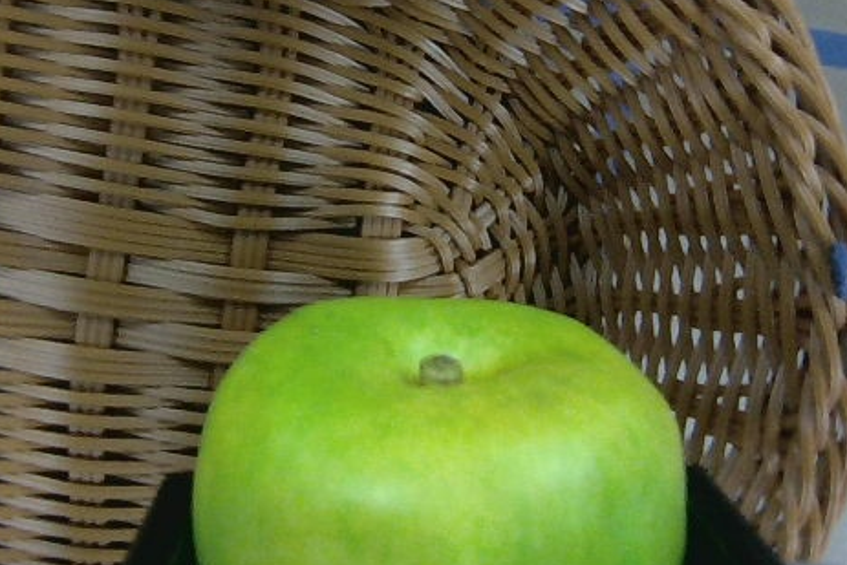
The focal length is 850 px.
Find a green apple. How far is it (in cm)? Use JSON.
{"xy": [421, 467], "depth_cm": 11.8}
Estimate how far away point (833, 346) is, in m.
0.169
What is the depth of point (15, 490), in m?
0.203
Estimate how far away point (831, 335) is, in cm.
16.9
